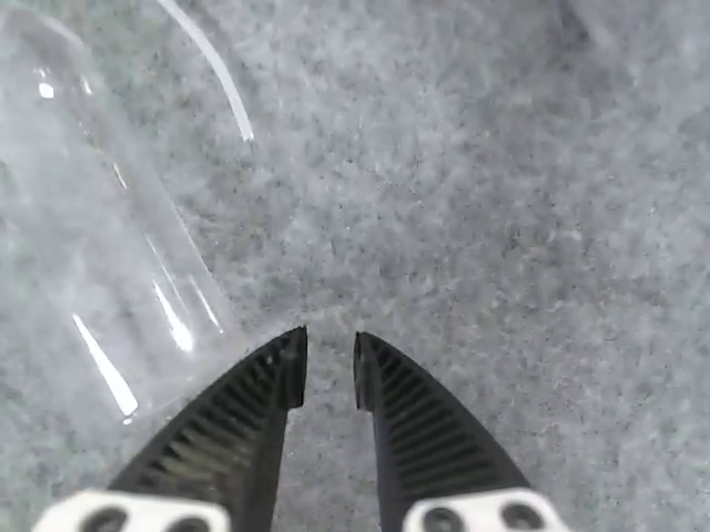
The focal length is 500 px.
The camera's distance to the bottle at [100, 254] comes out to 140 millimetres.
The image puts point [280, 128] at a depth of 142 millimetres.
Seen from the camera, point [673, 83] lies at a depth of 152 millimetres.
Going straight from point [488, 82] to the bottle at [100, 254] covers 121 millimetres.
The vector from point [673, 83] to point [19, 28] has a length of 188 millimetres.
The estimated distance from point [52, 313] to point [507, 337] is 132 millimetres.
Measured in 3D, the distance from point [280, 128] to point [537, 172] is 77 millimetres.
